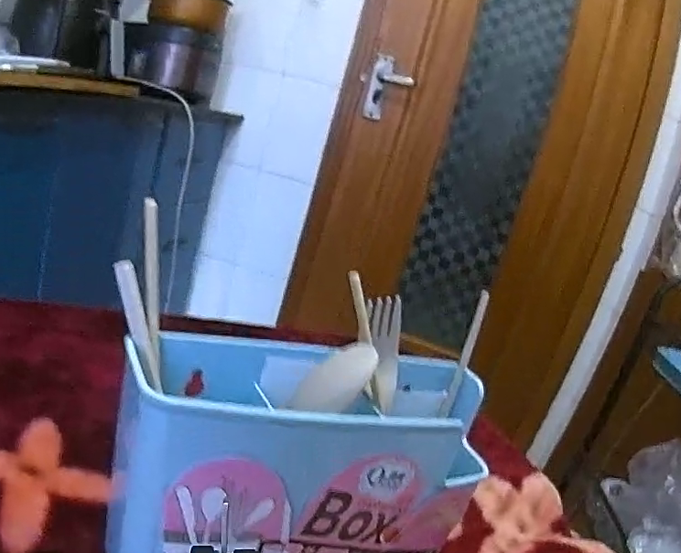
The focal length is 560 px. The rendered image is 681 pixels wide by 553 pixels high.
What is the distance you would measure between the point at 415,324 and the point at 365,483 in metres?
1.387

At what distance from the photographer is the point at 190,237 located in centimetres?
160.3

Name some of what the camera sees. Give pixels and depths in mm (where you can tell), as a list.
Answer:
- cream fork [385,340]
- cream spoon [338,377]: 221 mm
- light blue plastic utensil box [287,486]: 217 mm

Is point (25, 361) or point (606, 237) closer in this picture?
point (25, 361)

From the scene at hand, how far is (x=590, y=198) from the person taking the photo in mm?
1475

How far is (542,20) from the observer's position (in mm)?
1386

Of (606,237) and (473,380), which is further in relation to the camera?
(606,237)

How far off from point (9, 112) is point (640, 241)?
1.520 m

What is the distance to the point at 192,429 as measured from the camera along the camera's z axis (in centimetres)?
19.4

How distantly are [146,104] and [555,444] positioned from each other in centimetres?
140.2

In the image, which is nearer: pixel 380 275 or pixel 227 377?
pixel 227 377

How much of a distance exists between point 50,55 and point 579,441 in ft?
5.216

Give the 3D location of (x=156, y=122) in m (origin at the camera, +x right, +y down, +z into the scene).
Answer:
(-0.387, -0.358, 1.190)

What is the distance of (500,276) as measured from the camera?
155.4cm

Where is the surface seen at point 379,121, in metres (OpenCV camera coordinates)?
(0.113, -0.415, 1.466)

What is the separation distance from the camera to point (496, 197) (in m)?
1.509

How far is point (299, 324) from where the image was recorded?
160.6cm

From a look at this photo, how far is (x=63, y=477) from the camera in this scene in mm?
266
